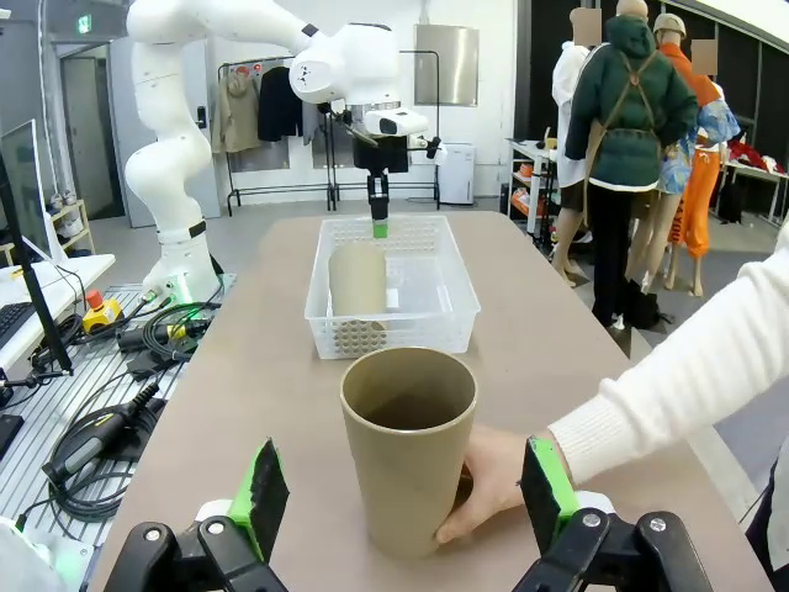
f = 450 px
check: width of the tan-brown cup near (409,397) < 0.03 m? True or false? False
Give me the direct distance from the tan-brown cup near (409,397) to the white lattice plastic basket near (432,299). In m, please. Roughly is fine. 0.39 m
